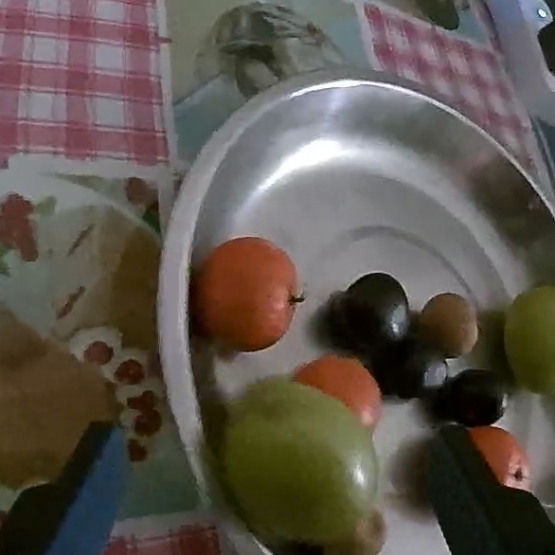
[INFO] the green fruit located at <295, 459> grip opening: 0.041 metres
[INFO] the green fruit located at <295, 459> camera depth: 0.141 metres
